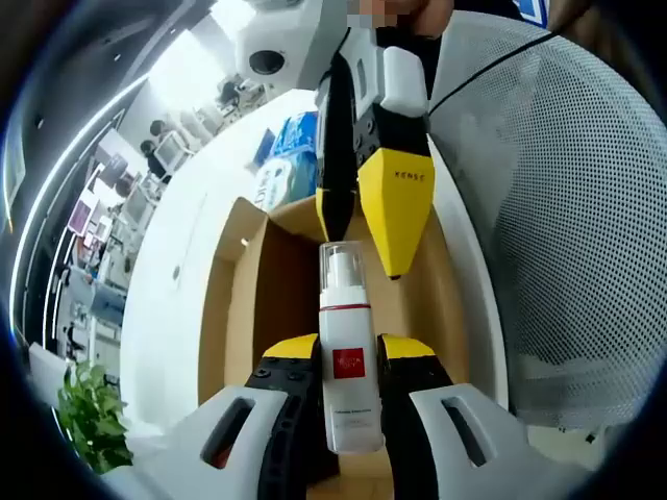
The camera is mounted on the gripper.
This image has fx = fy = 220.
Please tell me the depth of the spot at (390, 185) as seen from the camera. Use a full sentence.
Answer:
The z-distance from the camera to the spot at (390, 185) is 7.7 centimeters.
Estimate how far from the lens the spot at (498, 339) is. Use a full sentence.
Answer:
Measured from the camera, the spot at (498, 339) is 15.8 centimeters away.
Depth of the spot at (311, 59) from the viewer? Use a full sentence.
Answer:
By my estimate, the spot at (311, 59) is 10.0 centimeters from the camera.
Depth estimate for the spot at (222, 360), please. Use a full sentence.
Answer:
The distance from the camera to the spot at (222, 360) comes out to 24.0 centimeters.
Compute the depth of the spot at (232, 100) in camera coordinates. Use a full sentence.
Answer:
In this image, the depth of the spot at (232, 100) is roughly 348.5 centimeters.
distance camera the spot at (441, 163)
Use a full sentence.
Answer:
Measured from the camera, the spot at (441, 163) is 27.2 centimeters away.
From the camera, how far is the spot at (467, 165)? Use a full sentence.
Answer:
Seen from the camera, the spot at (467, 165) lies at a depth of 22.3 centimeters.
